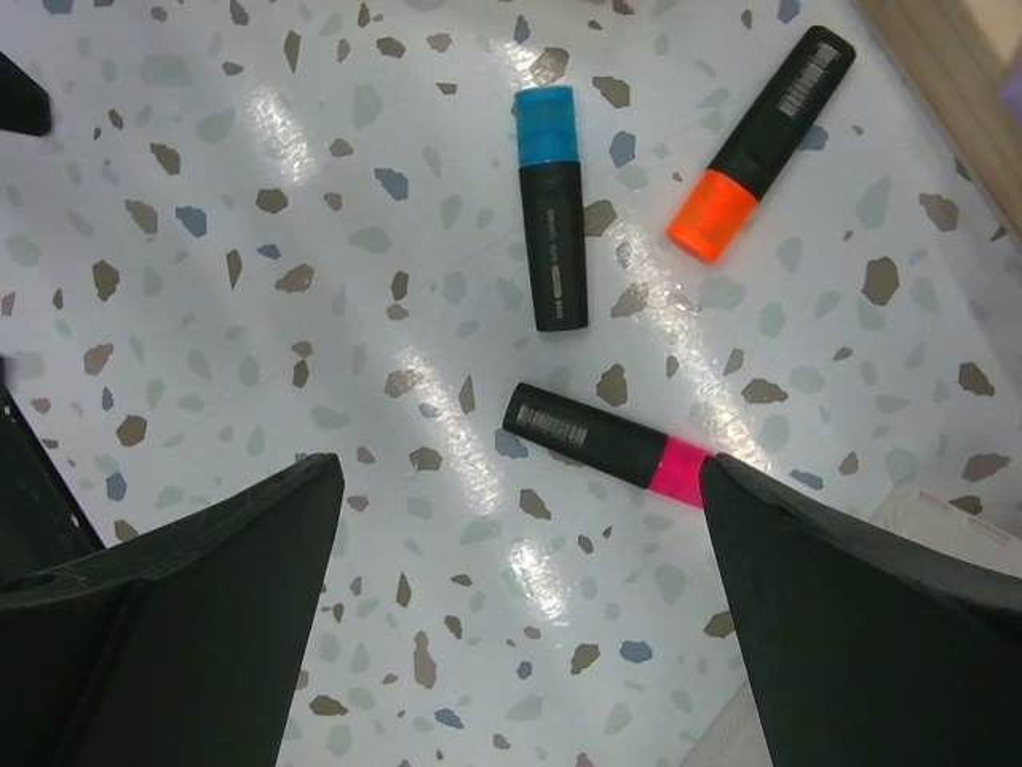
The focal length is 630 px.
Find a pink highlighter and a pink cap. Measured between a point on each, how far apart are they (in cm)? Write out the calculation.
Pink highlighter: pixel (636, 454), depth: about 28.3 cm
Pink cap: pixel (676, 480), depth: about 28.2 cm
Difference in the image plane: about 2.1 cm
Depth difference = 28.3 - 28.2 = 0.1 cm
Distance = sqrt(difference in the image plane^2 + depth difference^2) = sqrt(2.1^2 + 0.1^2) = 2.1 cm
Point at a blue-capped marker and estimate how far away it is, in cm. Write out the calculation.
Location: (548, 139)
Edges: (544, 88), (561, 329)
Apparent size = sqrt((561 - 544)^2 + (329 - 88)^2) = 242 px
Physical size: about 10.4 cm
Distance = focal length * physical size / apparent size = 630 * 10.4 / 242 = 27.1 cm
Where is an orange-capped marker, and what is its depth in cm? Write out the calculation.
Location: (754, 155)
Edges: (688, 250), (836, 36)
Apparent size = sqrt((836 - 688)^2 + (250 - 36)^2) = 260 px
Physical size: about 10.6 cm
Distance = focal length * physical size / apparent size = 630 * 10.6 / 260 = 25.7 cm
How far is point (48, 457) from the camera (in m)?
0.329
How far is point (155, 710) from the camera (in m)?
0.076
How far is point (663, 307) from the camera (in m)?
0.290
